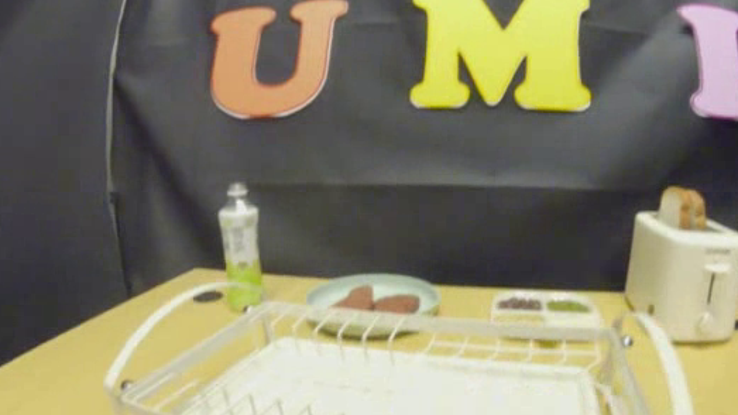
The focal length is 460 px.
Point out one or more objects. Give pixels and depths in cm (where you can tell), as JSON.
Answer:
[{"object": "small tray", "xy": [546, 308], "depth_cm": 61.8}, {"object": "green-capped bottle", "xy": [240, 246], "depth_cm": 63.6}, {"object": "white toaster", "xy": [686, 274], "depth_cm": 45.6}, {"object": "white wire dish rack", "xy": [408, 397]}]

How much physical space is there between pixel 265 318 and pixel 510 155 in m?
0.54

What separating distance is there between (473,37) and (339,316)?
0.64 metres

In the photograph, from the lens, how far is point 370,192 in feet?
2.85

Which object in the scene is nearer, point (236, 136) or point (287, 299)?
point (287, 299)

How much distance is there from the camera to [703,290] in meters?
0.44

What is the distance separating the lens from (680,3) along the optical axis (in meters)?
0.68

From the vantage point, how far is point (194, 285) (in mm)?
823

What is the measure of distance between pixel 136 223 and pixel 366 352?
74.3 centimetres

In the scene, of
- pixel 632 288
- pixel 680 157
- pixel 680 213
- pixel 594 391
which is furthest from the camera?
pixel 680 157

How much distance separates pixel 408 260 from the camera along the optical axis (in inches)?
33.97

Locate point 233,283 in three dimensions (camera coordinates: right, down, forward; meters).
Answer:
(-0.205, 0.120, 0.648)

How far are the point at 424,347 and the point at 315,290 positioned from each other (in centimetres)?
24.6

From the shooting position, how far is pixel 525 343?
1.657 feet

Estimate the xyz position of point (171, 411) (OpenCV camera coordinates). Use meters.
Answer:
(-0.194, 0.199, 0.348)

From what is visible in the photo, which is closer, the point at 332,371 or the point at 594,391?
the point at 594,391

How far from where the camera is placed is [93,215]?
912mm

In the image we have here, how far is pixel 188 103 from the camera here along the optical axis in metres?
0.93
